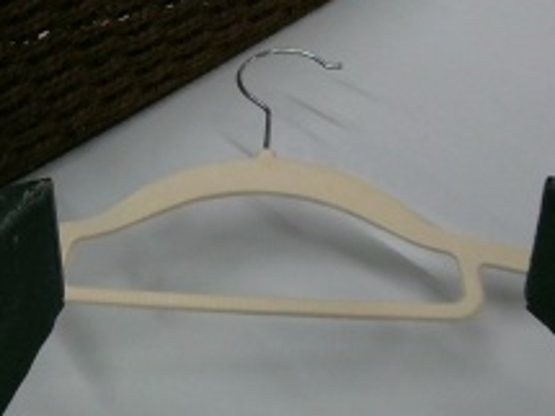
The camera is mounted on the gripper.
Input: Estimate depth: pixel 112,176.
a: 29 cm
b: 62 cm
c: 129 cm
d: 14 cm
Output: a
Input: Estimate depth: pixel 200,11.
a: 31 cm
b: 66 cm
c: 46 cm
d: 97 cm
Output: a
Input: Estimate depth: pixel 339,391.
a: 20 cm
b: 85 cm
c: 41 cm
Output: a
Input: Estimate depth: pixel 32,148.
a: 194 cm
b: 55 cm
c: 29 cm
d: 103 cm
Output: c
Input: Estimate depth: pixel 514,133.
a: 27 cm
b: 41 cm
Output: a
